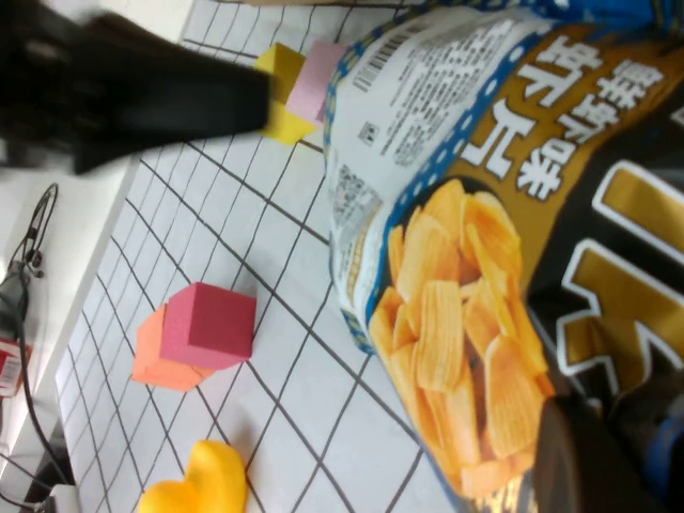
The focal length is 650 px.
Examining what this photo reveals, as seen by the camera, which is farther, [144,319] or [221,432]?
[144,319]

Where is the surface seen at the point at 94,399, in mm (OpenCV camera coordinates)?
(-193, 101, 514)

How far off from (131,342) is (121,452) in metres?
0.081

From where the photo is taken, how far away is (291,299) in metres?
0.322

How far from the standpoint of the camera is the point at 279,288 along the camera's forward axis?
1.092ft

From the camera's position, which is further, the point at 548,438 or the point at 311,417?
the point at 311,417

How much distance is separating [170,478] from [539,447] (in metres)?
0.315

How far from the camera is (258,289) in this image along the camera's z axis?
35.1cm

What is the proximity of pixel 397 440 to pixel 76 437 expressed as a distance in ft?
1.222

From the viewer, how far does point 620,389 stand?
108 mm

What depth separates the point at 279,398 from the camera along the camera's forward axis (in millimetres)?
308

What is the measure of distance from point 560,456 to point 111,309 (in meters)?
0.488

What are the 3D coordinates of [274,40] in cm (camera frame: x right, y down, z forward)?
(-4.2, -14.6, 41.4)

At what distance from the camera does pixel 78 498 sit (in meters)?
0.494

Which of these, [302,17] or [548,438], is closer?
[548,438]

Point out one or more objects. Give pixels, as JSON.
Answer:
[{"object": "bag", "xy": [461, 266]}]

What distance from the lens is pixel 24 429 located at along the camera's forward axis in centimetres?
71.0

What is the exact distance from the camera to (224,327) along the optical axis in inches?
13.43
